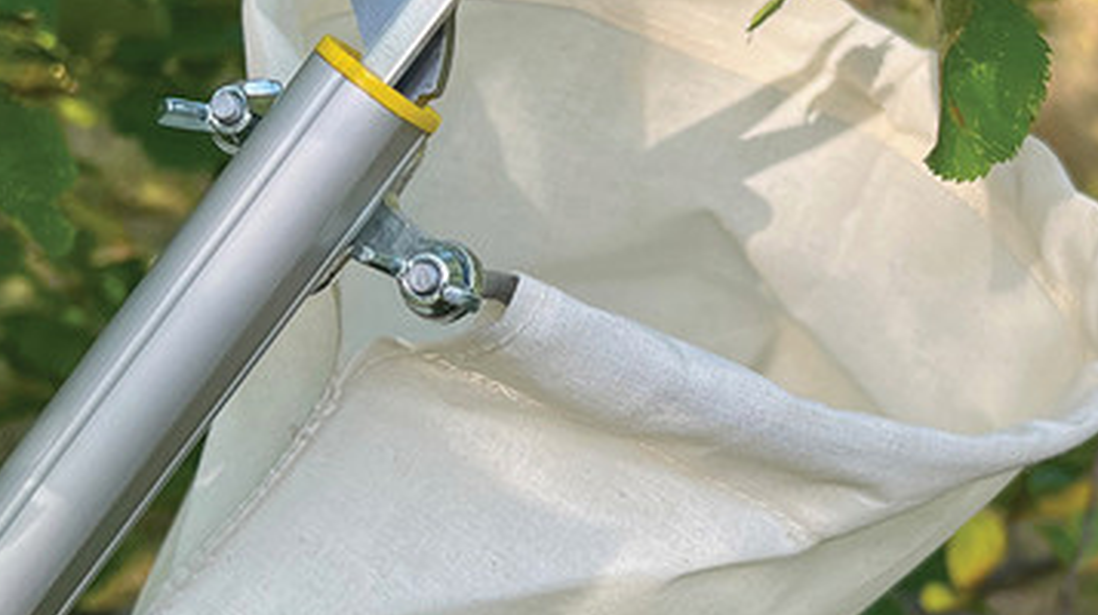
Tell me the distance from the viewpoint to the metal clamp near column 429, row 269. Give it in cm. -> about 57.9 cm
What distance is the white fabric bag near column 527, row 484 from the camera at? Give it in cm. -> about 66.4 cm
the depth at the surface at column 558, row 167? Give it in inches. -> about 33.0 in
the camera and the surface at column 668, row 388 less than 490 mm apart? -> no
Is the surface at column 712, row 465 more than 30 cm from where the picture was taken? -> yes
